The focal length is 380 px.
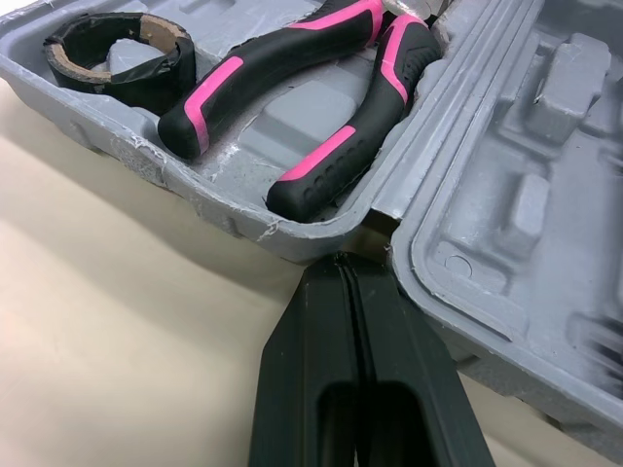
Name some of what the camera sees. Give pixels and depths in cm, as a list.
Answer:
- black tape roll (141,77): 10.8 cm
- pink-handled pliers (249,71): 11.1 cm

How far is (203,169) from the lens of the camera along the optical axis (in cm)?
10.8

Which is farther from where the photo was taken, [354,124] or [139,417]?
[354,124]

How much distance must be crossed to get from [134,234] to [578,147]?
14.6 centimetres

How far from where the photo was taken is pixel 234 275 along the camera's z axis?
9.7 centimetres

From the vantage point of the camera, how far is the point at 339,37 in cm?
13.0

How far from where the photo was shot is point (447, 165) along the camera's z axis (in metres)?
0.10

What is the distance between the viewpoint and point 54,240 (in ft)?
0.32

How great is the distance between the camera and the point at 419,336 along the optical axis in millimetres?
68

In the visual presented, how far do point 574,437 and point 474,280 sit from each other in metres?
0.04

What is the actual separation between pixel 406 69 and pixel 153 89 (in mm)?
78

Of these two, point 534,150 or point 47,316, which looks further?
point 534,150

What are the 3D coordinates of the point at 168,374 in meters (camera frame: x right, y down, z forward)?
(-0.031, 0.030, 0.083)

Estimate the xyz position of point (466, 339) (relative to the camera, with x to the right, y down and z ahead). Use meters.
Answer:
(0.030, 0.020, 0.072)

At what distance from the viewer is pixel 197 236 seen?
10.1 cm

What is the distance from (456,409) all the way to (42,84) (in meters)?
0.12

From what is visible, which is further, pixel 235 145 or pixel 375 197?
pixel 235 145

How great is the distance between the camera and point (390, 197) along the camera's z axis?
91mm
